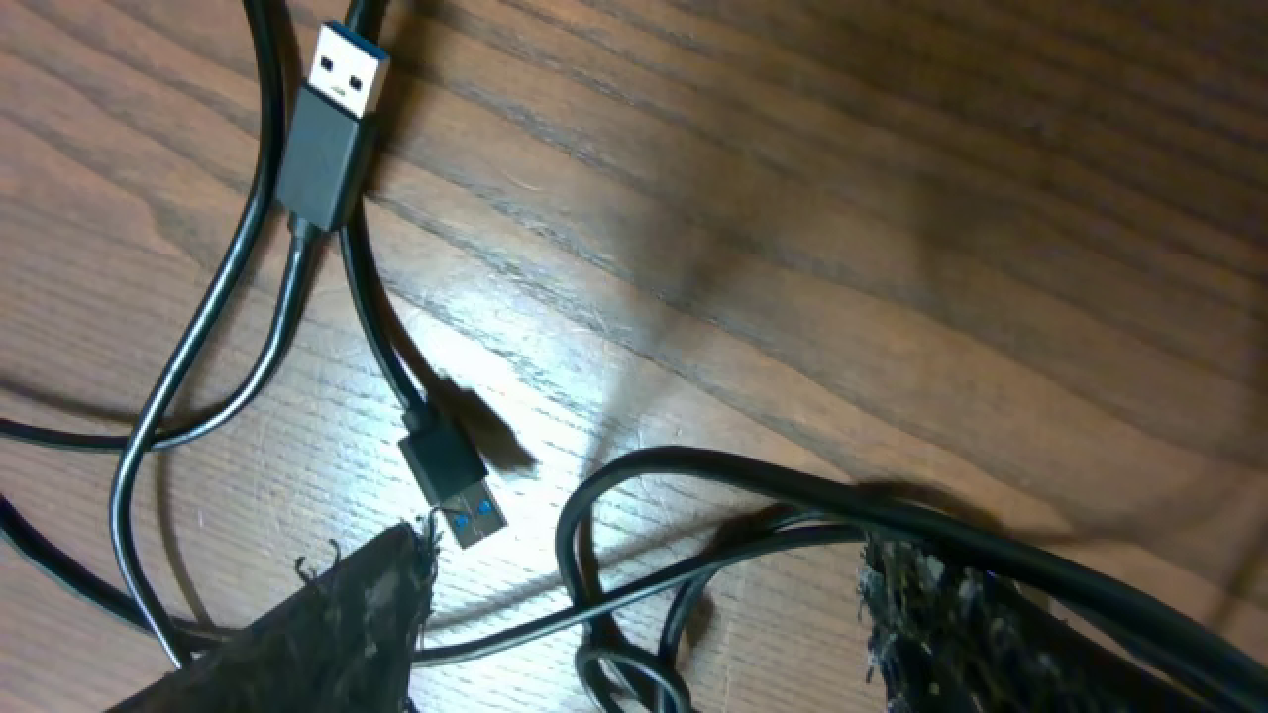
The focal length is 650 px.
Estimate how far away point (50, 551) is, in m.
0.188
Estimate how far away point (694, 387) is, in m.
0.148
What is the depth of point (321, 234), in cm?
14.7
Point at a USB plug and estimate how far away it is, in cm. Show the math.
Location: (331, 135)
Edges: (291, 119), (372, 137)
Size in the image = √((372 - 291)² + (137 - 119)²) = 83 px
Actual size ≈ 1.6 cm
Depth = focal length × actual size / size in the image = 650 × 1.6 / 83 = 12.5 cm
